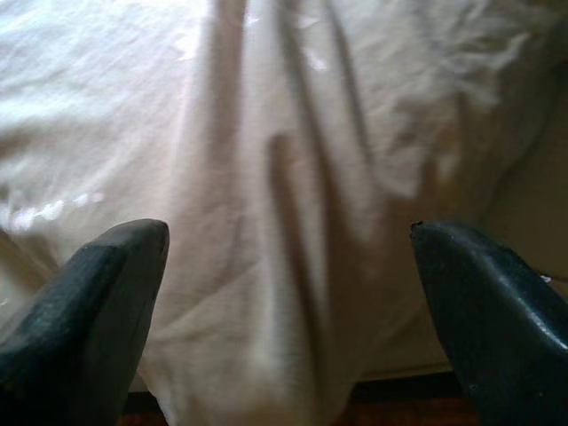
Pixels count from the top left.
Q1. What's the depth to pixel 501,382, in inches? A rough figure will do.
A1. 3 inches

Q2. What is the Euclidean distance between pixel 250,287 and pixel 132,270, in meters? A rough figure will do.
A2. 0.06 meters

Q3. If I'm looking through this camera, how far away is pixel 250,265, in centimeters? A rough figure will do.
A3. 13 centimeters

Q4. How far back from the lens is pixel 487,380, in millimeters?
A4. 70 millimeters

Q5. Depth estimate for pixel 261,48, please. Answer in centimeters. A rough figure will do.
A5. 15 centimeters

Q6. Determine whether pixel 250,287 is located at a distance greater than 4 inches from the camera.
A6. yes

